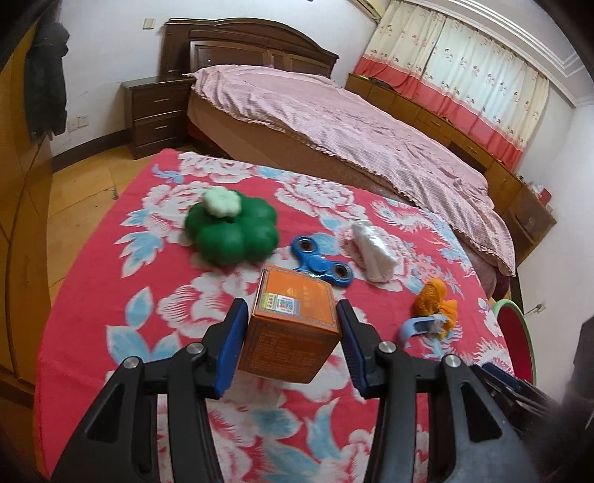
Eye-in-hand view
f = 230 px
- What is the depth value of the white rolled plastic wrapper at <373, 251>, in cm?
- Approx. 23.3 cm
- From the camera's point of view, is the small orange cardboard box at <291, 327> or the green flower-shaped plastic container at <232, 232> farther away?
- The green flower-shaped plastic container
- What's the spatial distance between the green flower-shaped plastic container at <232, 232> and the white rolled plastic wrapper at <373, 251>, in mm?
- Approx. 144 mm
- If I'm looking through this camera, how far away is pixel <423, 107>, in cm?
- Approx. 216.7 cm
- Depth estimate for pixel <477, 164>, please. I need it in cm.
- Approx. 197.9 cm
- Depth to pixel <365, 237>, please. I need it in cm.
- Approx. 24.2 cm
